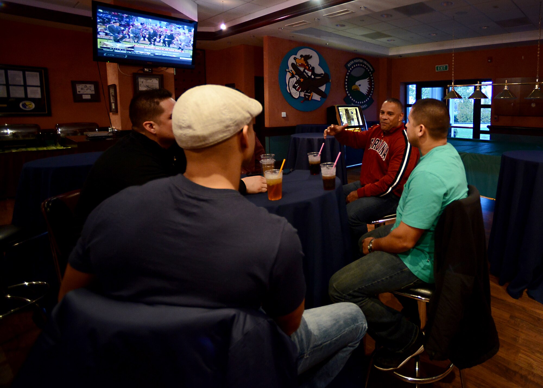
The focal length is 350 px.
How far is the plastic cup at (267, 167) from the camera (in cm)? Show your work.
Endpoints: (265, 158), (265, 176)
Real size ≈ 9.9 cm
Size in the image = 176 - 158 = 18 px
Depth = focal length · real size / size in the image = 350 · 9.9 / 18 = 192.5 cm
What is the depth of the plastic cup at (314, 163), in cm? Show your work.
Endpoints: (313, 152), (316, 174)
Real size ≈ 14.2 cm
Size in the image = √((316 - 313)² + (174 - 152)²) = 22 px
Depth = focal length · real size / size in the image = 350 · 14.2 / 22 = 225.9 cm
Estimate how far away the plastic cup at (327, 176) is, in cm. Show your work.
Endpoints: (327, 162), (330, 190)
Real size ≈ 14.5 cm
Size in the image = √((330 - 327)² + (190 - 162)²) = 28 px
Depth = focal length · real size / size in the image = 350 · 14.5 / 28 = 181.2 cm
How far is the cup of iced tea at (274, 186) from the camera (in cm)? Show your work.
Endpoints: (273, 169), (273, 200)
Real size ≈ 14.3 cm
Size in the image = 200 - 169 = 31 px
Depth = focal length · real size / size in the image = 350 · 14.3 / 31 = 161.5 cm
